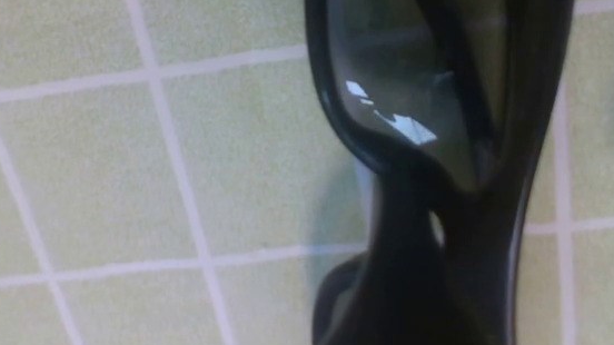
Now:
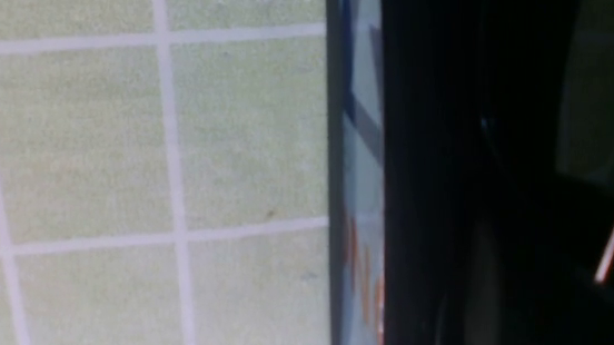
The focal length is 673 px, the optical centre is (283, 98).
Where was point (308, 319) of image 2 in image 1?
out of view
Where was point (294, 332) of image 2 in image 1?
out of view
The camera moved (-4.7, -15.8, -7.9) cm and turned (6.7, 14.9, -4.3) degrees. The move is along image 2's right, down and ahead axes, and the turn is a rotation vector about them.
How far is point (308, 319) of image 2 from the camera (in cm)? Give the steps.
Same point in image 1: out of view, so can't triangulate
Estimated depth: about 16.8 cm
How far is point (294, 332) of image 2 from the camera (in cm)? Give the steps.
Same point in image 1: out of view, so can't triangulate
Estimated depth: about 16.9 cm
